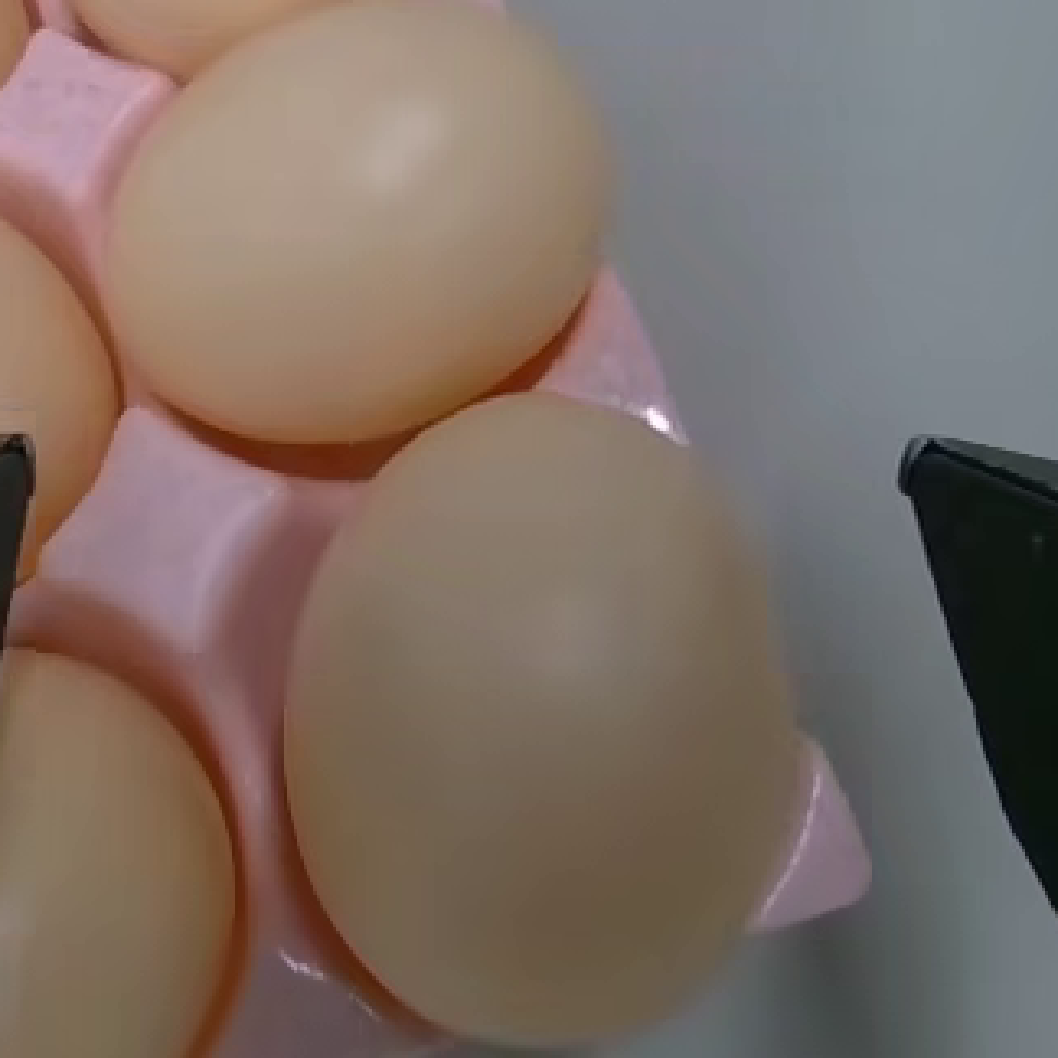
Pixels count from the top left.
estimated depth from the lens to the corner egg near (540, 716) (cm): 8.4
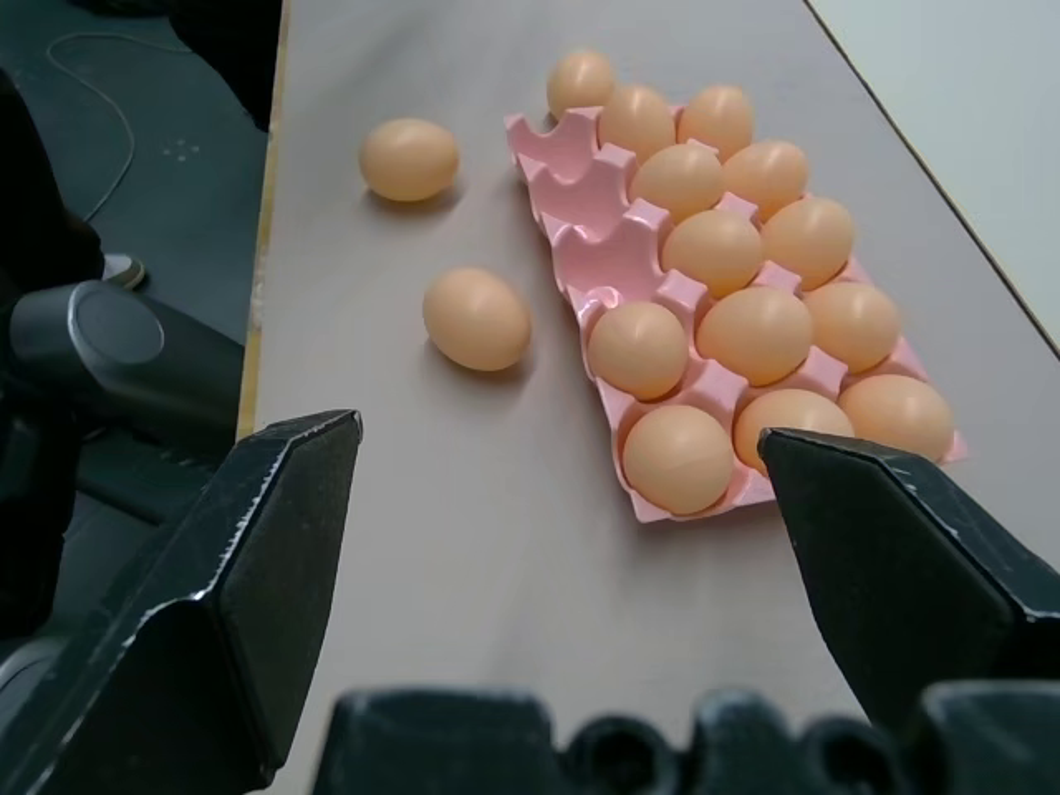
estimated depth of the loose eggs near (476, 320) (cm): 25.9
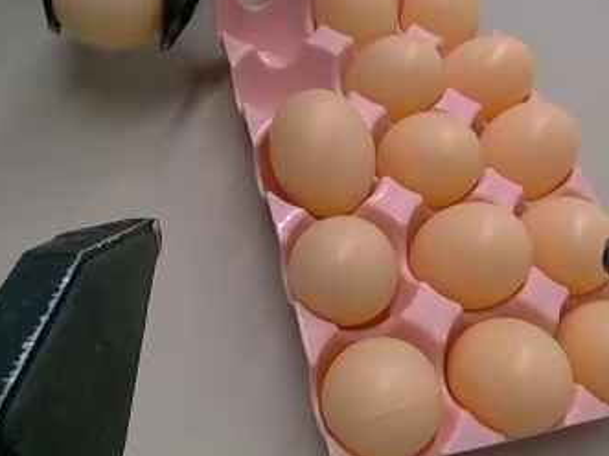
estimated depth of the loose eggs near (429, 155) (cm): 28.0
